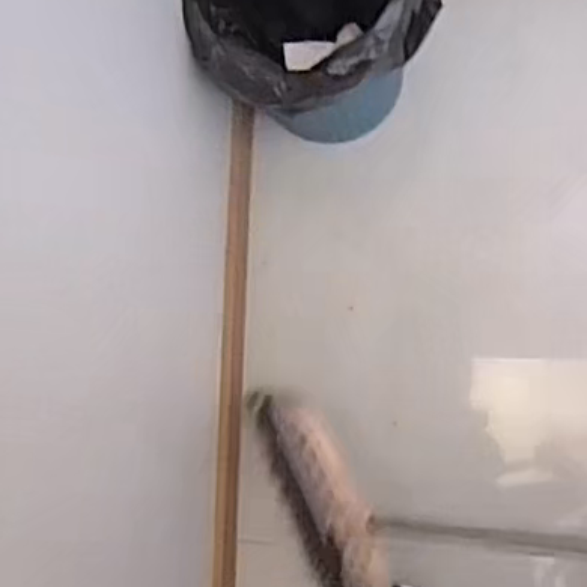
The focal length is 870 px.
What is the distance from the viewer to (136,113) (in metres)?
0.912

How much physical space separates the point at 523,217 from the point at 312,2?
1.248 ft

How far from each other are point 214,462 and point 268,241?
29.4 centimetres

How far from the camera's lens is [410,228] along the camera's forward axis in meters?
1.154

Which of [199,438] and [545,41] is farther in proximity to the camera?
[545,41]

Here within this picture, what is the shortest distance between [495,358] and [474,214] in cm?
19.7

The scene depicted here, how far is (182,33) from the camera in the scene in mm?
973

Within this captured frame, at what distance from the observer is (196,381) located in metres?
1.025

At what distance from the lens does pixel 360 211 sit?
1.156 metres

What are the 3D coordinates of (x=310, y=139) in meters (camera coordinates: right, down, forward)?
(0.024, -0.202, 1.167)

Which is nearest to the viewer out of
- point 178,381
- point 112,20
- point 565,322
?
point 112,20

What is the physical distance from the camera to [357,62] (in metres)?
0.928

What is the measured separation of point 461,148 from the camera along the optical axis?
116.6cm

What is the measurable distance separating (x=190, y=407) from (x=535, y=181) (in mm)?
538

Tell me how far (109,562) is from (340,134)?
61.0 cm

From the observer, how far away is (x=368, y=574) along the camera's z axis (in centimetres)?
91.9

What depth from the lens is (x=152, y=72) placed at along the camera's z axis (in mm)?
926

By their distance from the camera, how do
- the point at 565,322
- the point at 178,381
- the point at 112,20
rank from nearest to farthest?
1. the point at 112,20
2. the point at 178,381
3. the point at 565,322

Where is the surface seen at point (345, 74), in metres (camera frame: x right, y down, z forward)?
(0.056, -0.229, 0.934)

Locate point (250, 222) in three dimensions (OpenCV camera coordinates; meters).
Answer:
(-0.056, -0.095, 1.190)

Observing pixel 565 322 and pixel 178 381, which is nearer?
pixel 178 381

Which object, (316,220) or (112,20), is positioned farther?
(316,220)

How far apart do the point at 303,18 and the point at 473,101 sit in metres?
0.250
